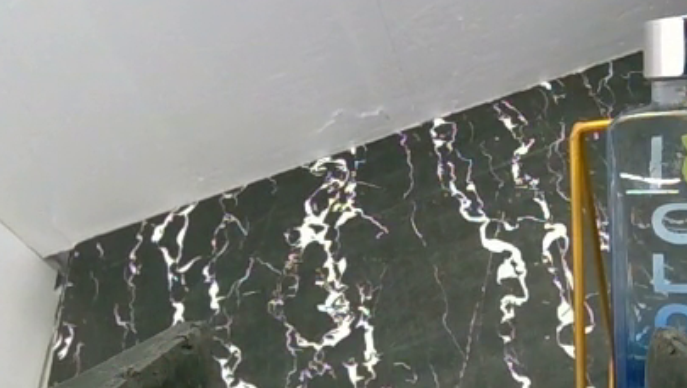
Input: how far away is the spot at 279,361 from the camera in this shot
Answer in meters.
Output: 0.559 m
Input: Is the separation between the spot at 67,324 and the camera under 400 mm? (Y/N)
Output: N
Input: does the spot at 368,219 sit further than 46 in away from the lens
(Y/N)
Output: N
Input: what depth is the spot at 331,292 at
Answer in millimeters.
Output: 588 mm
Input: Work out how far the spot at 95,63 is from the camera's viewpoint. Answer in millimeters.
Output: 638 mm
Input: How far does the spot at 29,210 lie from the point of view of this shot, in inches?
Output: 28.7 in
